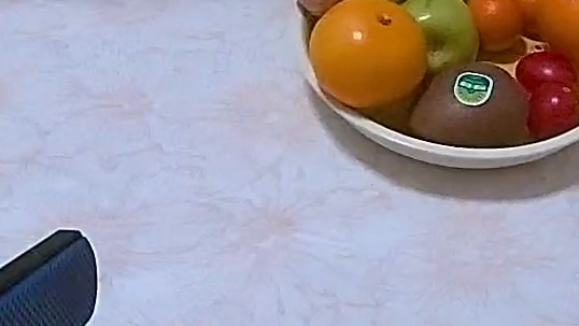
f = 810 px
> Ignore everything else; how wide is the kiwi?
approx. 5.8cm
> The kiwi — depth?
approx. 40.1cm
> Let me know the depth of the big orange @ (366,44).
approx. 40.0cm
